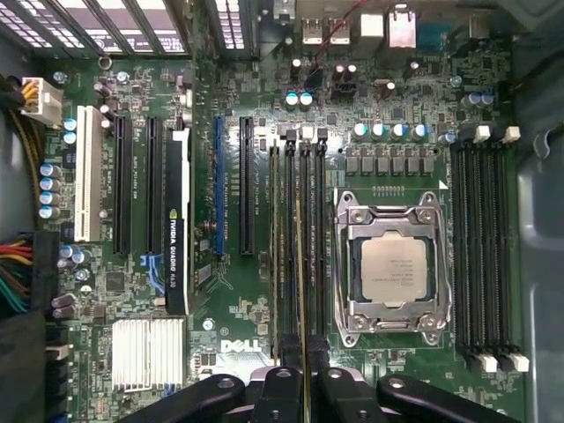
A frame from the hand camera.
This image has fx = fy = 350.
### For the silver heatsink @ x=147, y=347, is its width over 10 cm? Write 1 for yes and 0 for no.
0

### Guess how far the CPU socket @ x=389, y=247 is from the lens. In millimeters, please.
Around 228 mm.

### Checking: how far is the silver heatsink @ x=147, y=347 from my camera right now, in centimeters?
Around 21.8 cm.

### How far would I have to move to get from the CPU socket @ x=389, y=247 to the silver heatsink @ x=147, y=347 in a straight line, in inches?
Around 6.6 in.

